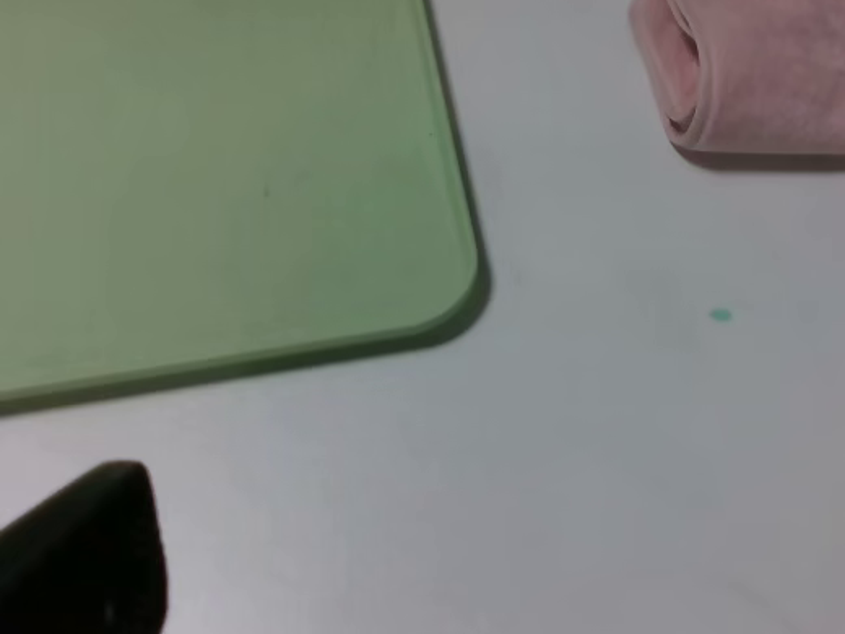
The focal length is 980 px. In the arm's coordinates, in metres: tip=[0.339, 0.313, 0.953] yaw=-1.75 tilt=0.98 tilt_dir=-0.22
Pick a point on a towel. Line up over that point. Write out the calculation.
Towel: at (814, 18)
Spot straight below the gripper: below the image
Error right in the image ≈ 0.120 m
Error up in the image ≈ 0.261 m
Image right, in the arm's axes = (cos(yaw), sin(yaw)) = (cos(-1.75), sin(-1.75)) = (-0.178, -0.984)
Image up, in the arm's axes = (-sin(yaw), cos(yaw)) = (0.984, -0.178)
Move = error right × image right + error up × image up = 0.120 × (-0.178, -0.984) + 0.261 × (0.984, -0.178) = (0.235, -0.165) m
New position = tip + move = (0.339, 0.313) + (0.235, -0.165) = (0.574, 0.148) m
Distance to move = √(0.235² + (-0.165)²) = 0.287 m
Lined up to begin with (within 0.02 m)? 0.287 ≥ 0.02, so no
